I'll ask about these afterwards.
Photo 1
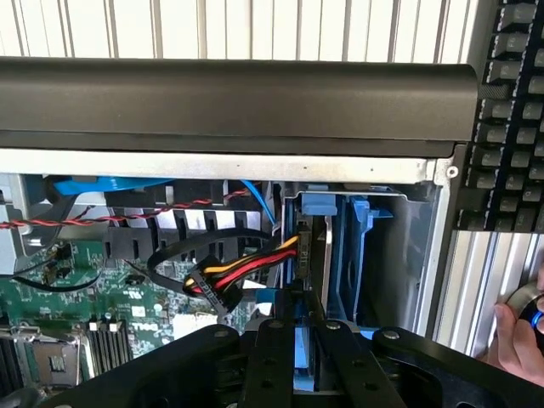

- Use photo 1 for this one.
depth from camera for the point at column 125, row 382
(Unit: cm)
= 7.7
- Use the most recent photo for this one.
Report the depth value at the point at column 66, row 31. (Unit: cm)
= 29.1
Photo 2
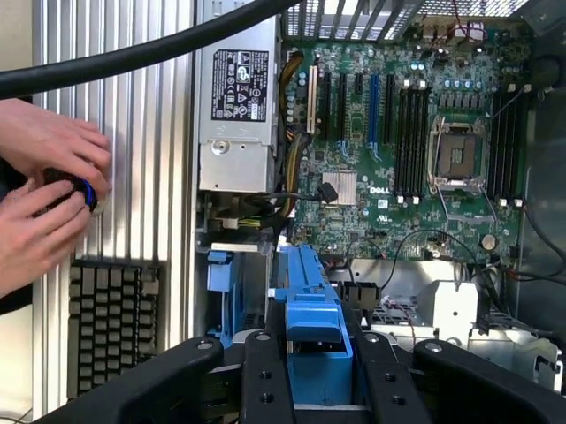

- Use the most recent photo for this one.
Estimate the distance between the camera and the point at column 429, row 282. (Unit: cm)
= 48.9
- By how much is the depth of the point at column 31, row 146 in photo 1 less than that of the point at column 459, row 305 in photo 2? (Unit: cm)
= 24.9
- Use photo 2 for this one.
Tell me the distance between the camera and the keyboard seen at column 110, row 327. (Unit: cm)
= 47.8
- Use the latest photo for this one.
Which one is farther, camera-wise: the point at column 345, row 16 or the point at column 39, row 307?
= point at column 39, row 307
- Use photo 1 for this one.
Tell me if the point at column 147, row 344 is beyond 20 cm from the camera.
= yes
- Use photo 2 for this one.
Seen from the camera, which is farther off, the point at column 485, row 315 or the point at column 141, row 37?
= point at column 141, row 37
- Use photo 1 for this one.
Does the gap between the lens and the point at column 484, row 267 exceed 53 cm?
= no
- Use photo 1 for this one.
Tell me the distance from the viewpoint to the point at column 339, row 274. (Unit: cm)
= 21.3
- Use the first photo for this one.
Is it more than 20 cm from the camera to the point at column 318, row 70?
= no
